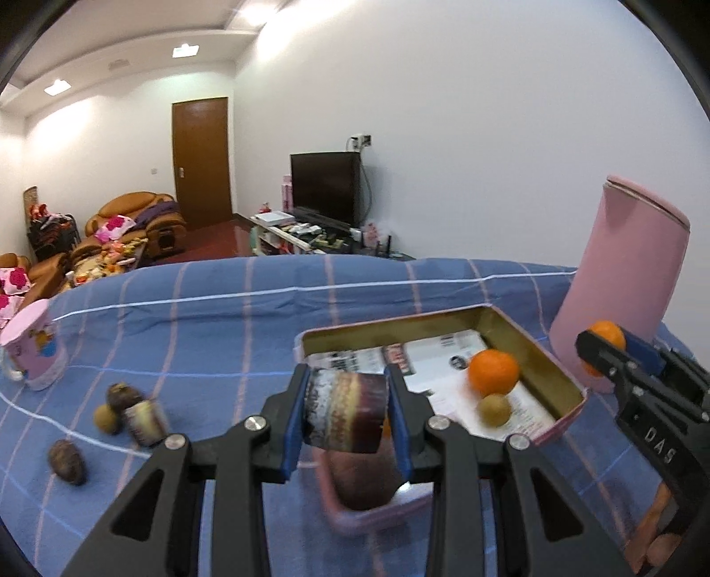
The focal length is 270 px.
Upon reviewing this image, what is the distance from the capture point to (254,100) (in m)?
2.52

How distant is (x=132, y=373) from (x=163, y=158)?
4219mm

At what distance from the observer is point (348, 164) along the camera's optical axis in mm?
1392

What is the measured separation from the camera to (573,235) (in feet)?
2.35

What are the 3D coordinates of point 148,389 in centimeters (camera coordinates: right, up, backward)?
(-19.2, -8.3, -20.2)

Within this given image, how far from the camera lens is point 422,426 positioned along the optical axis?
78 mm

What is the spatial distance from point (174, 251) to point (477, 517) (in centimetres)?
340.2

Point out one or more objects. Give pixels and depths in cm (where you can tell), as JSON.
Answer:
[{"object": "pink mug", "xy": [33, 350]}, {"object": "small brown round fruit", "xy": [493, 410], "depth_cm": 17.4}, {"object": "blue checked cloth", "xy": [221, 320], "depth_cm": 26.5}, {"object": "pink tin tray", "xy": [551, 362], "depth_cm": 18.0}]

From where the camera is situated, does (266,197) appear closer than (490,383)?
No

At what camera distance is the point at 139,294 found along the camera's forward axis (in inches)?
10.41

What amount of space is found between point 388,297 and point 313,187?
5.478ft

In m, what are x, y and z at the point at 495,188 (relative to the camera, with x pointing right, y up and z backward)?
(0.615, 0.478, -0.934)

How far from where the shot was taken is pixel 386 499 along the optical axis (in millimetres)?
110

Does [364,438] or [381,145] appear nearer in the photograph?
[364,438]

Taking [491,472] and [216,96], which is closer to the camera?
[491,472]

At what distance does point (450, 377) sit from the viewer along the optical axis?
234 mm

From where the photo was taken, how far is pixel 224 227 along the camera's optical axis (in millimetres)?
3703

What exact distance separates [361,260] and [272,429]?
0.820ft
